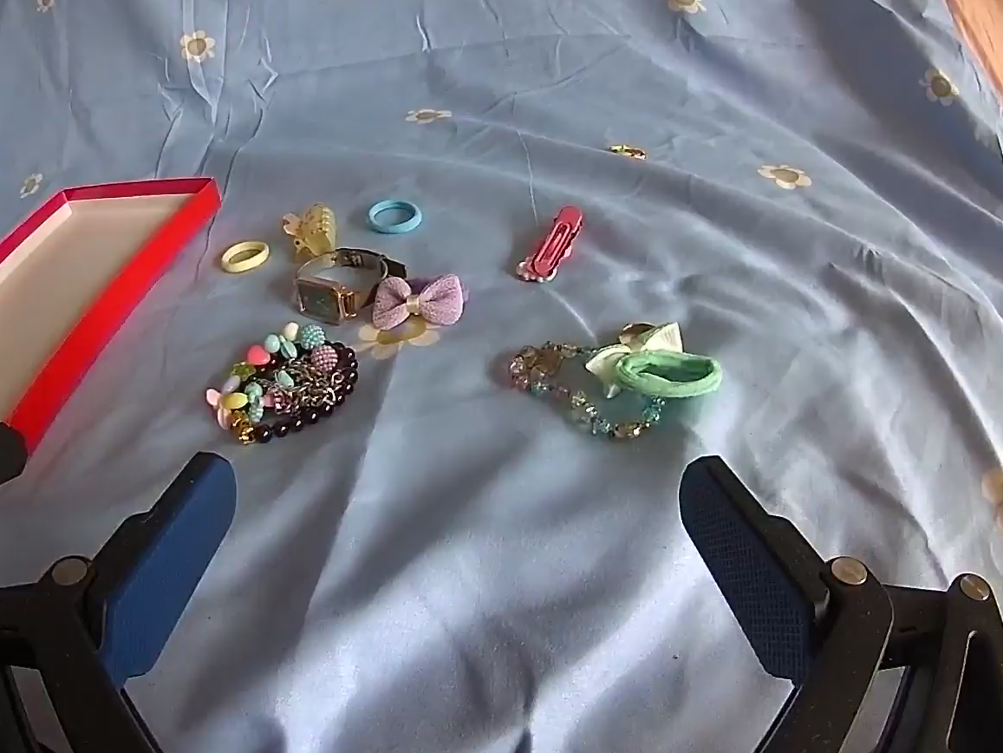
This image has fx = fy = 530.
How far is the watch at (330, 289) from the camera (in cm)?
33.1
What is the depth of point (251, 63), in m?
0.589
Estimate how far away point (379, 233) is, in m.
0.400
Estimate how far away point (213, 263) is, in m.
0.391
